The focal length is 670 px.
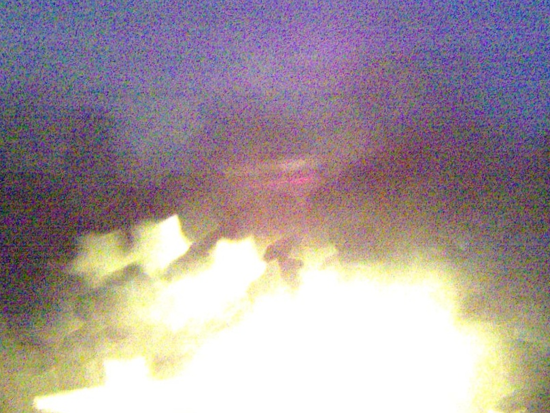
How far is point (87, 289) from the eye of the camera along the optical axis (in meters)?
9.85

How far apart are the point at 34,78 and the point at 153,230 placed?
3.20 metres

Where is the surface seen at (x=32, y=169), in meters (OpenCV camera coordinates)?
(-4.16, -0.61, 11.69)

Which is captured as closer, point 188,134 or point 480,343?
point 480,343

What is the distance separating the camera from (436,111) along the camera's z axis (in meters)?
15.5

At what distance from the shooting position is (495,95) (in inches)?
647

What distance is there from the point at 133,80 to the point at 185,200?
3.34 m

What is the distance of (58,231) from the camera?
1146 cm

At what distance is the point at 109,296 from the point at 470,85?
33.0 ft

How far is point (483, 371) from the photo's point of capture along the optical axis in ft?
13.1

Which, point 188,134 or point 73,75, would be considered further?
point 188,134

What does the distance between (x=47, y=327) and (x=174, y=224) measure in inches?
184

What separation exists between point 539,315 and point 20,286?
7.50 meters

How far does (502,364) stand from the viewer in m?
4.17

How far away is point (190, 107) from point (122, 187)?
2595 mm

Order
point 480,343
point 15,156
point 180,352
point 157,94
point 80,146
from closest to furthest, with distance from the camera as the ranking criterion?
point 480,343, point 180,352, point 15,156, point 80,146, point 157,94

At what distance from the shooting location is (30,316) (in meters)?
8.88

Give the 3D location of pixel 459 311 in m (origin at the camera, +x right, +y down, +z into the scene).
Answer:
(1.23, 0.67, 4.40)

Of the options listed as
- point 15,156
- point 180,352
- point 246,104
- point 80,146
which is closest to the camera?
point 180,352

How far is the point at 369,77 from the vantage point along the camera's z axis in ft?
53.8

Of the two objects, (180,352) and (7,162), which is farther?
(7,162)

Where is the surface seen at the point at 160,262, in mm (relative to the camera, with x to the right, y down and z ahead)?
(-1903, 897, 11238)

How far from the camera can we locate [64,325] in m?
8.06
